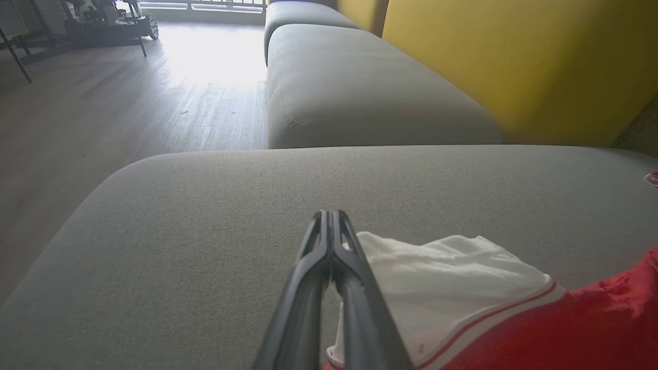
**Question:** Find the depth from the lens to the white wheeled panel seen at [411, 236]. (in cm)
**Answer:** not in frame

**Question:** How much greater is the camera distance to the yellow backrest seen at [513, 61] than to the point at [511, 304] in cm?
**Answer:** 45.5 cm

